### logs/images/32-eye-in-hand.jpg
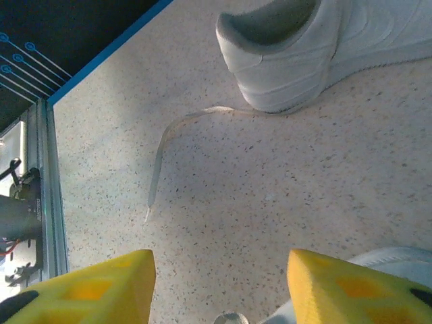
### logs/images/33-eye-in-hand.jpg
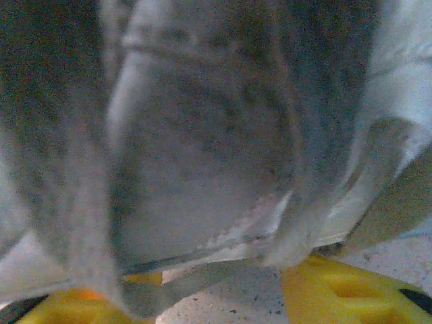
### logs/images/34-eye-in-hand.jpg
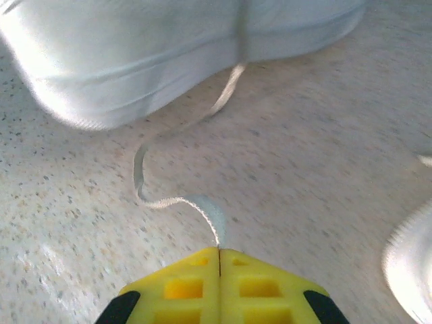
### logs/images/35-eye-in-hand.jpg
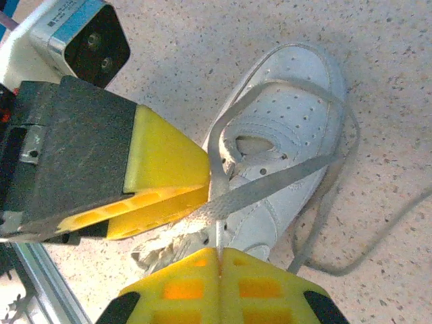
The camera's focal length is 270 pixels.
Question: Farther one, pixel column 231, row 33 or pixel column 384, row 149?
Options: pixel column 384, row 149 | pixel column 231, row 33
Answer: pixel column 231, row 33

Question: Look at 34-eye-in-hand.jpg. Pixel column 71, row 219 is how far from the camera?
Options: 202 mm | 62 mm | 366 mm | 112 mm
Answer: 202 mm

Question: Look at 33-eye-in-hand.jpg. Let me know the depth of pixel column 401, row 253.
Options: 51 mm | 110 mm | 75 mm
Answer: 110 mm

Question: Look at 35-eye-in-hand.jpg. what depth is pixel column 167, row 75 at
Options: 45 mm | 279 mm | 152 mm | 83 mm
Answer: 279 mm

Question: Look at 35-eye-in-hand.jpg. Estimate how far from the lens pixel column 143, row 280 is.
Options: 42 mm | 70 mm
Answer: 70 mm

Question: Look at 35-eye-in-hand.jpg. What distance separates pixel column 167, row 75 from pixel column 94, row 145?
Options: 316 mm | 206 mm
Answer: 206 mm

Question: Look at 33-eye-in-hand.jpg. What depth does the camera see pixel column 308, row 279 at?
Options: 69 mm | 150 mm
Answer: 69 mm

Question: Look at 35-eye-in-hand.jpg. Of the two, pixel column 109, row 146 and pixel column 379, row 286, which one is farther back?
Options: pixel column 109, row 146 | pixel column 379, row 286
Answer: pixel column 379, row 286

